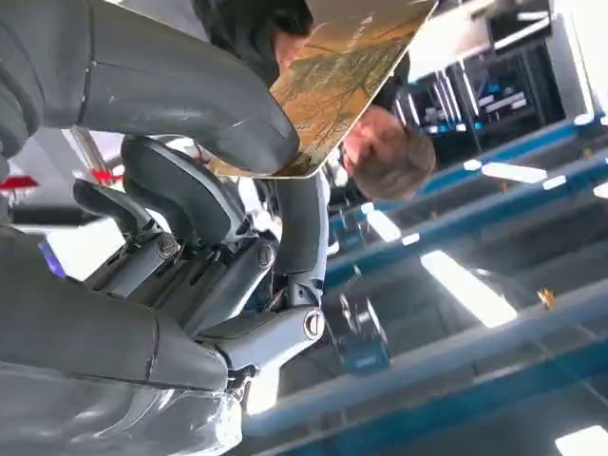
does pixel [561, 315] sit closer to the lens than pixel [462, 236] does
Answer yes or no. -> Yes.
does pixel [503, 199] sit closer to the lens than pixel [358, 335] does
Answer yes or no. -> No.
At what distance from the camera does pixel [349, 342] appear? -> 2.35 metres.
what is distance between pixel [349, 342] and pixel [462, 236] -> 2.31 metres.
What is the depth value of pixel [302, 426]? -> 2.53 metres.
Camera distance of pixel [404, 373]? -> 2.45 metres.
